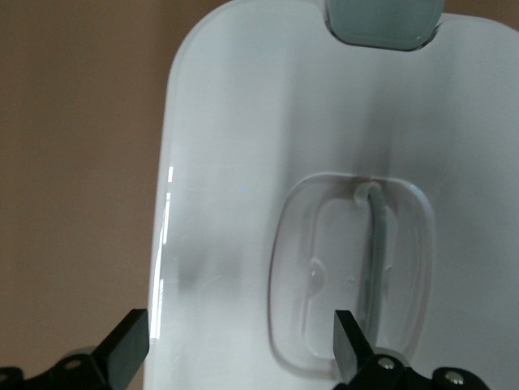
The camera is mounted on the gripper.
To keep a napkin apart from the handle, which side of the photo, left or right, should it be placed on?
A: right
B: left
-> B
If the handle is towed to the right on screen, is it being pulled toward the lid?
A: no
B: yes
-> A
